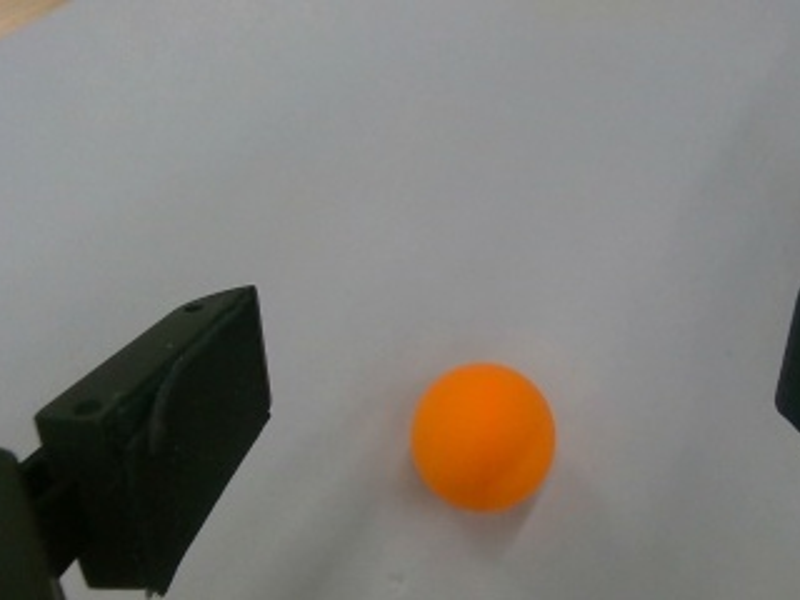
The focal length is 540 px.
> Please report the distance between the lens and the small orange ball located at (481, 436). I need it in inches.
5.4 inches
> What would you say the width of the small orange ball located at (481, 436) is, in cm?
3.8 centimeters
